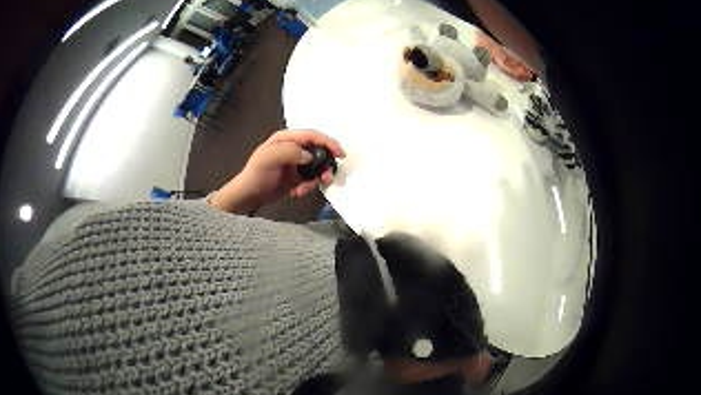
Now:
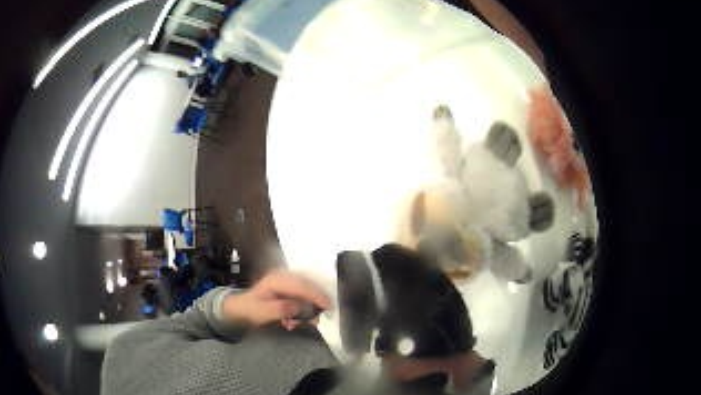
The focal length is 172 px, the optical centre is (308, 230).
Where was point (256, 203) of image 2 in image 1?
hidden
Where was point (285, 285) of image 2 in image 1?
[299, 139]
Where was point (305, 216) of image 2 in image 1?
[319, 107]
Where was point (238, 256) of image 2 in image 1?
hidden
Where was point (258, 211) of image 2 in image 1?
hidden
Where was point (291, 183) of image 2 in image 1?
[308, 91]
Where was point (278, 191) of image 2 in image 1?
[294, 100]
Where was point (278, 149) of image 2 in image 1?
[297, 76]
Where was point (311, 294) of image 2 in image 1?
[328, 138]
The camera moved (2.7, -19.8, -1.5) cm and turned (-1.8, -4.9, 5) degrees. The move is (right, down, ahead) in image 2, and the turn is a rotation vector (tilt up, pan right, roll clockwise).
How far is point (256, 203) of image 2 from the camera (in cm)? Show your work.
In image 1: hidden, so can't triangulate
Depth by eye ≈ 186.5 cm
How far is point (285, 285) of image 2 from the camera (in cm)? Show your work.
In image 1: (299, 139)
Lens distortion: too large to triangulate
Depth by eye ≈ 22.2 cm
